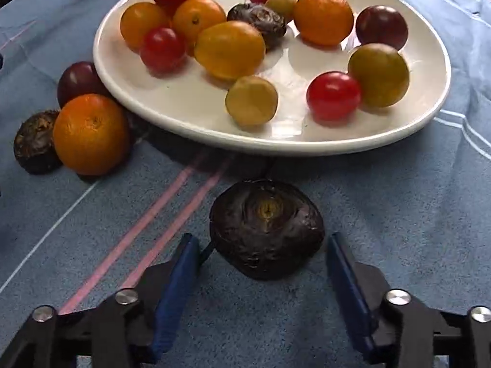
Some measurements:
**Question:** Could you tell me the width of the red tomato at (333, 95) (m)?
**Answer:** Around 0.029 m across.

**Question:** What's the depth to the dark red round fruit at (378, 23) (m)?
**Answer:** 0.187 m or so.

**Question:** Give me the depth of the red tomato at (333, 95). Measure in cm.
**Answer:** The camera is 14.9 cm from the red tomato at (333, 95).

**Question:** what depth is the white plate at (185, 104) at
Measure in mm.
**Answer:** It's 166 mm away.

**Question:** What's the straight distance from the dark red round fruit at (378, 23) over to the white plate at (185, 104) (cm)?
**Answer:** 14.6 cm

